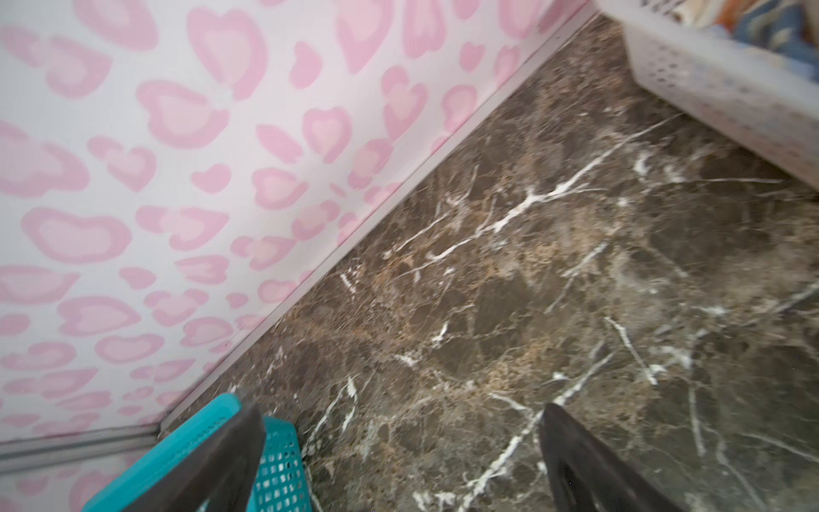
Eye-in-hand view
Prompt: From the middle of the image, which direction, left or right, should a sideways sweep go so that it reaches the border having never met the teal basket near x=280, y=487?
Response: Right.

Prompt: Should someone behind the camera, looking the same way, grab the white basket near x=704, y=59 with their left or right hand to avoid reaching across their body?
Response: Right.

